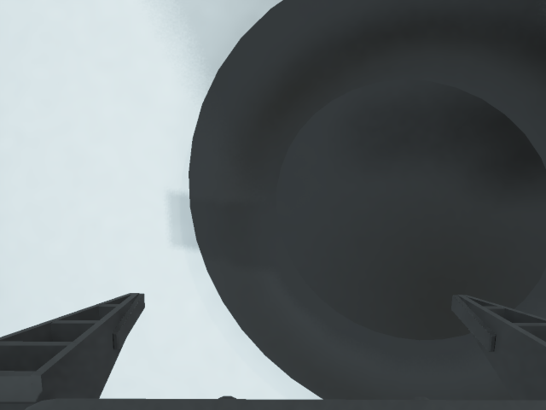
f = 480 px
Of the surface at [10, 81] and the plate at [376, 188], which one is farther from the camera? the surface at [10, 81]
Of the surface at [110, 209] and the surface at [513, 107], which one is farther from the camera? the surface at [110, 209]
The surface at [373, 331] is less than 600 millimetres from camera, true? yes
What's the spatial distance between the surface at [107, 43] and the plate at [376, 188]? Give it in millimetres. 177 millimetres
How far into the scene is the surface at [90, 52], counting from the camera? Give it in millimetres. 288 millimetres
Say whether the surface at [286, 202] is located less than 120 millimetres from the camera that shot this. no
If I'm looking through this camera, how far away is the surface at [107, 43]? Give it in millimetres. 281 millimetres
